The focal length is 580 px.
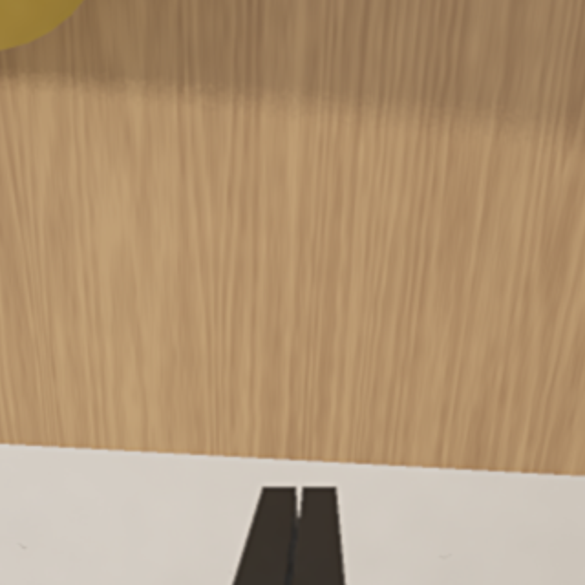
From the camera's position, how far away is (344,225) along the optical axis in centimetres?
18.8

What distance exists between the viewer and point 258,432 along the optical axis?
0.704 ft

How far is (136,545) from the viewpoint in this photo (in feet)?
0.772

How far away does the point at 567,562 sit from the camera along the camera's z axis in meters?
0.223

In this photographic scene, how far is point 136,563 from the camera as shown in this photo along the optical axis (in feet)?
0.781

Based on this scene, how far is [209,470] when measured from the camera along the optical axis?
0.728 ft

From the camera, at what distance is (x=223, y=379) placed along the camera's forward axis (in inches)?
8.22

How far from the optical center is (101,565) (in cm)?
24.0

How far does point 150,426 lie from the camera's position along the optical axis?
0.217 metres

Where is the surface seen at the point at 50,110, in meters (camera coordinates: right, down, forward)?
(-0.073, -0.055, 0.185)
